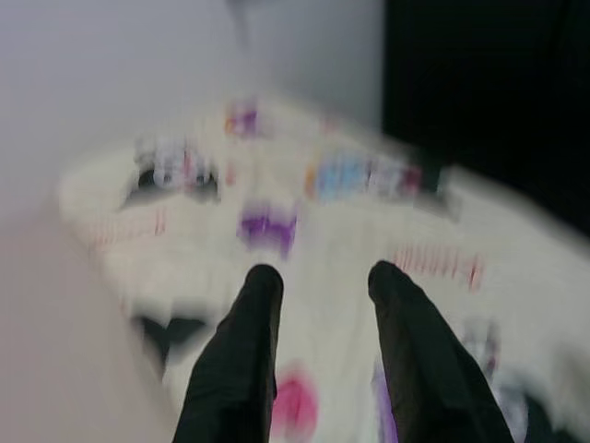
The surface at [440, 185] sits 0.700 meters from the camera.
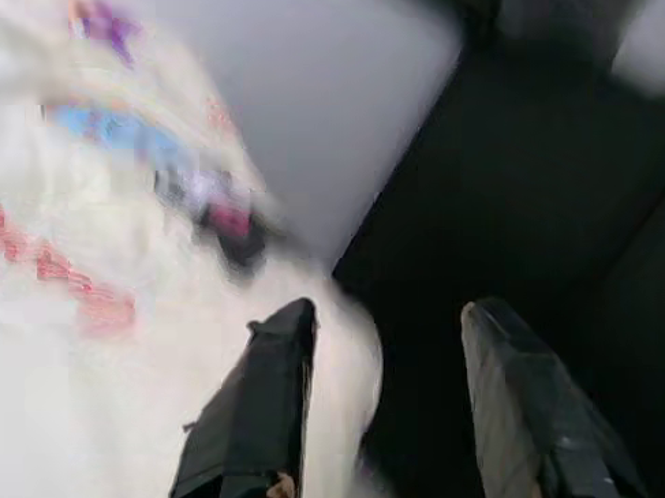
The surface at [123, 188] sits 0.416 meters from the camera.
